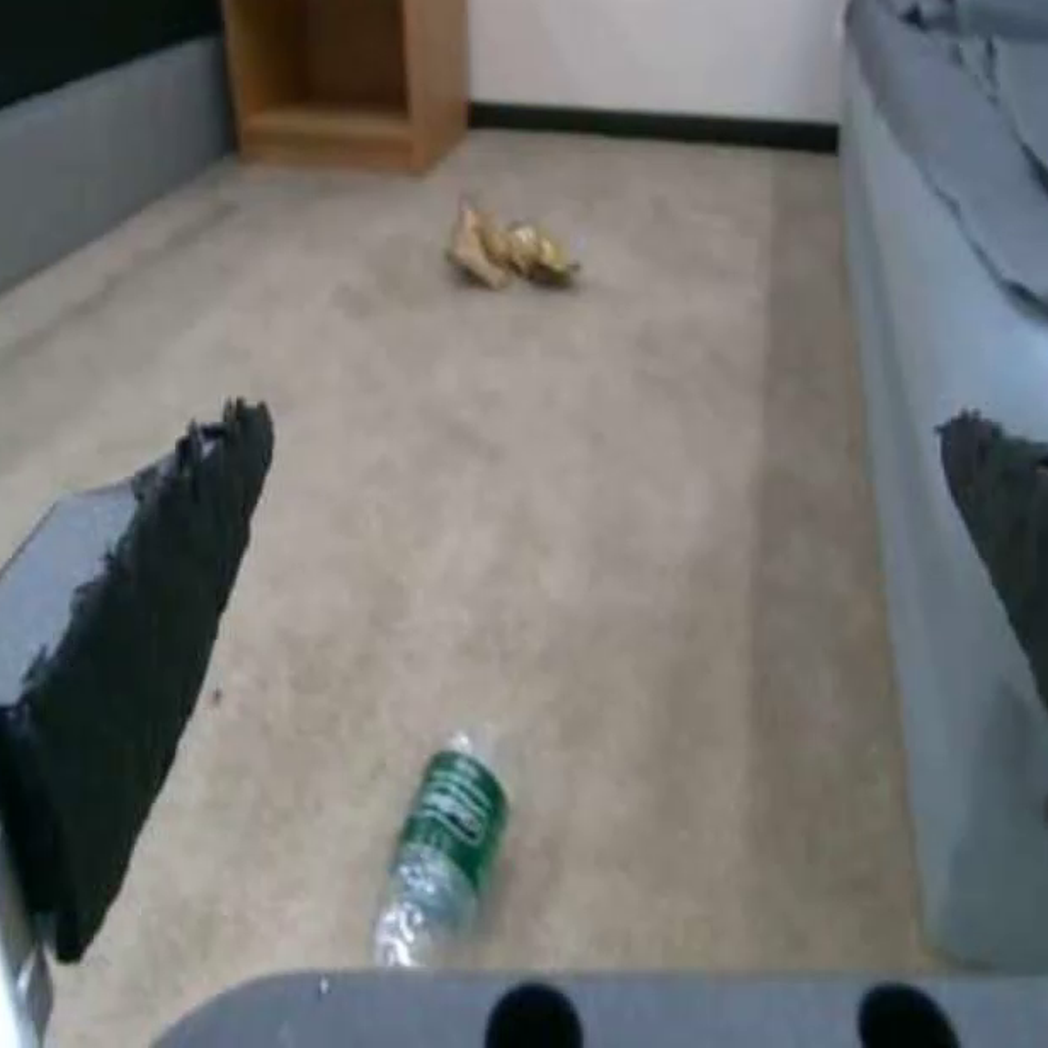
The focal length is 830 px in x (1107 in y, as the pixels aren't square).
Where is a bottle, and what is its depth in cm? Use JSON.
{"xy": [449, 841], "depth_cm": 49.8}
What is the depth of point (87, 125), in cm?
139.5
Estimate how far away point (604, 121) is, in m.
1.880
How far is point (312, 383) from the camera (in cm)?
104.1
